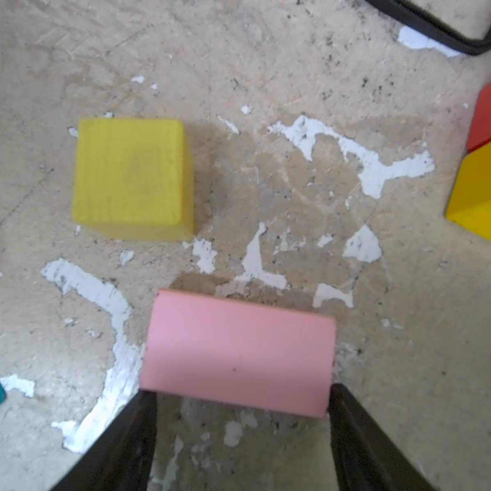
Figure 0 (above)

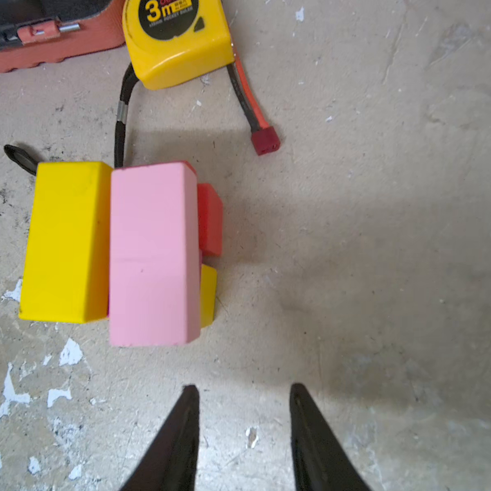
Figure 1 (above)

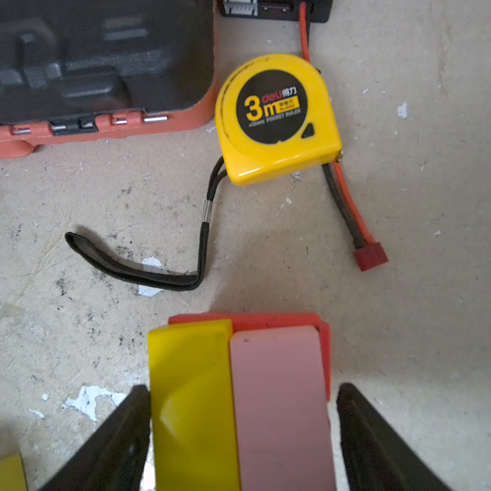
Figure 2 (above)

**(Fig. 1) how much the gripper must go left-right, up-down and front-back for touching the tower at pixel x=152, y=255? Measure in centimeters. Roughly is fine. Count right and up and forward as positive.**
[-3, 4, 2]

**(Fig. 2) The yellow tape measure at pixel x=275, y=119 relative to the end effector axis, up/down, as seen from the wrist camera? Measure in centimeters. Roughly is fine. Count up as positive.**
8

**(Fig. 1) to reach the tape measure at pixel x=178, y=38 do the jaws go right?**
No

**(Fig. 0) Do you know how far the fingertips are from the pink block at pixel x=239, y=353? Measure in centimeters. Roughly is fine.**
2

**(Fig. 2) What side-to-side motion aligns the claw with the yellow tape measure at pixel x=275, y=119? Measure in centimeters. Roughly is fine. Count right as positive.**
2

